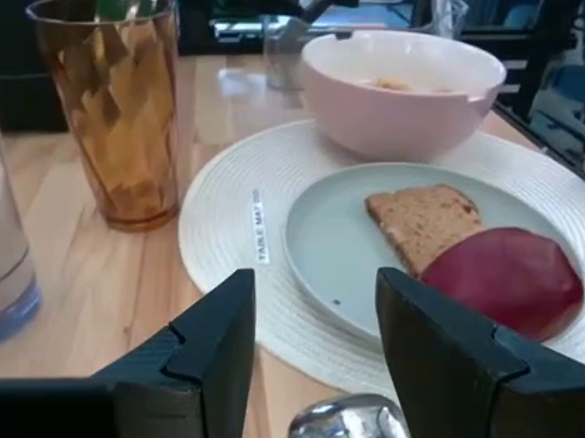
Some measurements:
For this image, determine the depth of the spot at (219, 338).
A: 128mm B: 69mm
B

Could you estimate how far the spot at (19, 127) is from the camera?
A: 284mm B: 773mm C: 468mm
C

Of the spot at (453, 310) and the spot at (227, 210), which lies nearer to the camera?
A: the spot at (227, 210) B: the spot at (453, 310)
B

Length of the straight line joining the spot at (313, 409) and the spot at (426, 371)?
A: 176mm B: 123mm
A

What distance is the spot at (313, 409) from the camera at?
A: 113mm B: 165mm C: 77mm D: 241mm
D

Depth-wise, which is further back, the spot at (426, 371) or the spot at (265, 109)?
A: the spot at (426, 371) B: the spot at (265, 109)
B

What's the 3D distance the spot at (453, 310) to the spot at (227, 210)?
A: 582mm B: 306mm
B

